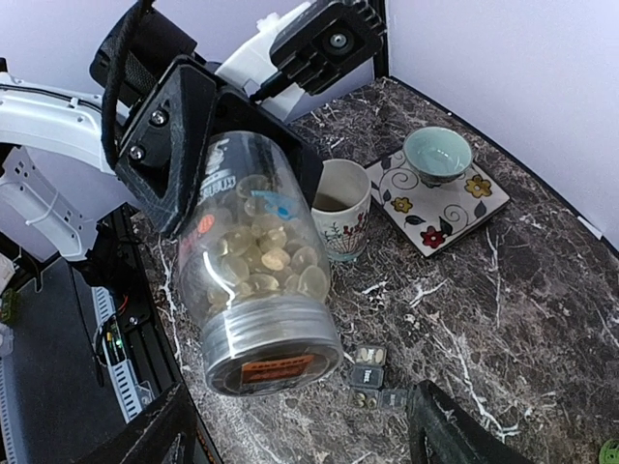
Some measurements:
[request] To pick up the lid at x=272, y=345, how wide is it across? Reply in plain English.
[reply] The width across the lid at x=272, y=345 works out to 36 millimeters.
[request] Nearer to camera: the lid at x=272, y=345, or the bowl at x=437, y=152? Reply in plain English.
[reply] Of the two, the lid at x=272, y=345 and the bowl at x=437, y=152, the one nearest the camera is the lid.
